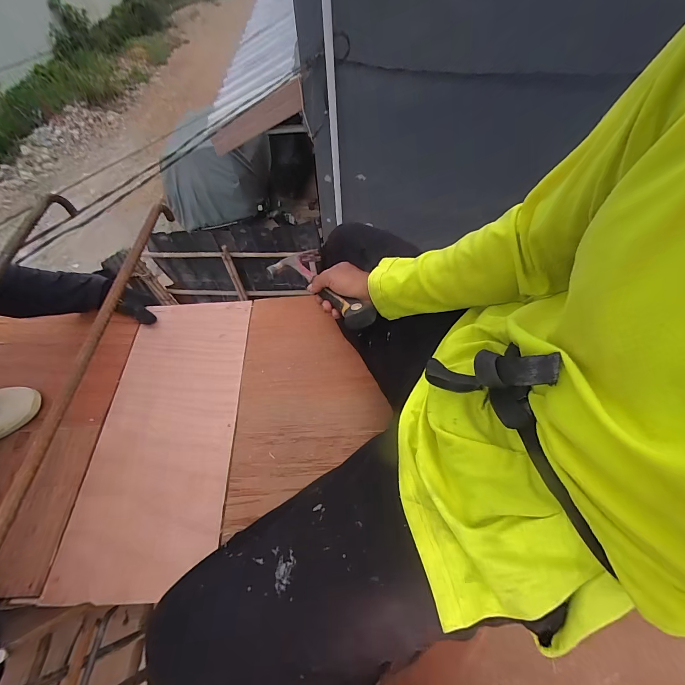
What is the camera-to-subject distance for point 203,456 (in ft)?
1.70

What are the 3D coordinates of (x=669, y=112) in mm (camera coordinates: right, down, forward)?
(170, -120, 167)

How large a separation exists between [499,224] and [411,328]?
0.569 feet

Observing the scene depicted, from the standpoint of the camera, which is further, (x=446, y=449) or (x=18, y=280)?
(x=18, y=280)

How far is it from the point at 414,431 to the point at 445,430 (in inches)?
2.25

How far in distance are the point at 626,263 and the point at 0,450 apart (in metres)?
0.86

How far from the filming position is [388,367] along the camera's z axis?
47.6cm

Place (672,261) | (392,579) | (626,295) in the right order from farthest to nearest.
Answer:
(392,579), (626,295), (672,261)

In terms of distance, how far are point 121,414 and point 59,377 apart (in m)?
0.17

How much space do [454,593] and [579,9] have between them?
595mm

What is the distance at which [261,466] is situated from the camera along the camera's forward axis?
506mm

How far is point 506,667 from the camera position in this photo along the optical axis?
51.5 centimetres

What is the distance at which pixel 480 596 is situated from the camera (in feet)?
0.97

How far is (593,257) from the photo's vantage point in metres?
0.21

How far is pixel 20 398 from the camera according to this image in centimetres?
55.9

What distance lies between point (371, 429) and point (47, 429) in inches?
15.84

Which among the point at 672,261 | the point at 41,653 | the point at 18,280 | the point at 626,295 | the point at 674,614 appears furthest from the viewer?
the point at 18,280

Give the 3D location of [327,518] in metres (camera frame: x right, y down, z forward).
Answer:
(-0.015, 0.186, 0.340)

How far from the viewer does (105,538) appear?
1.506 feet

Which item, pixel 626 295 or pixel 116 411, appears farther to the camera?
pixel 116 411

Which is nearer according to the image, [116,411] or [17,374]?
[116,411]

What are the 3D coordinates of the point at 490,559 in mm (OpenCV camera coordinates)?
(129, 188, 280)

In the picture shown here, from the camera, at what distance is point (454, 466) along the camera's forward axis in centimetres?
31.2
